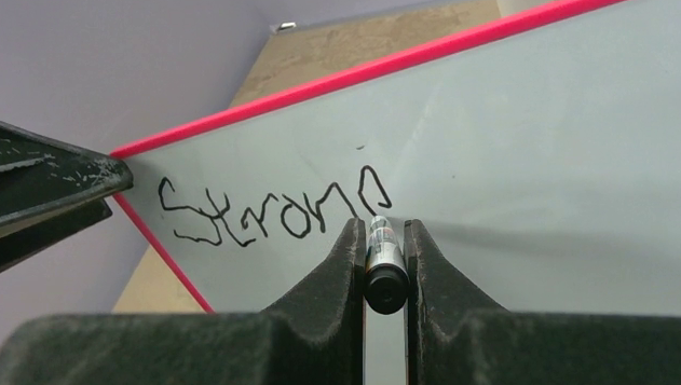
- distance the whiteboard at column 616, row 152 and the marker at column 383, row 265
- About 11.5cm
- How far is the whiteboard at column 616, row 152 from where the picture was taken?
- About 17.1cm
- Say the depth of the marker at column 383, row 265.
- About 11.8cm
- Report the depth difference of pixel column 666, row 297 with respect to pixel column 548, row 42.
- About 3.8cm
